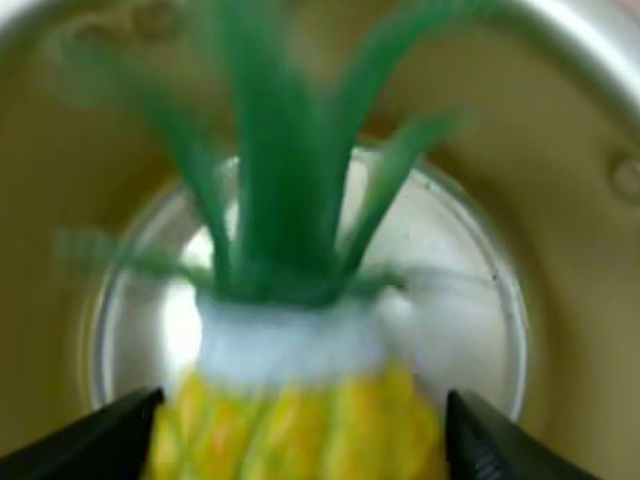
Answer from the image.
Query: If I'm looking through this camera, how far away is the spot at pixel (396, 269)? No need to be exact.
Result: 15cm
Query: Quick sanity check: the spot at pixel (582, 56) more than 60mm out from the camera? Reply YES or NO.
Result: YES
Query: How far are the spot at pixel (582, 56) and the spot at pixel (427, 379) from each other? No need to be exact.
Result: 9cm
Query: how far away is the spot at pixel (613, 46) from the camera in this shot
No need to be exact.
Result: 9cm
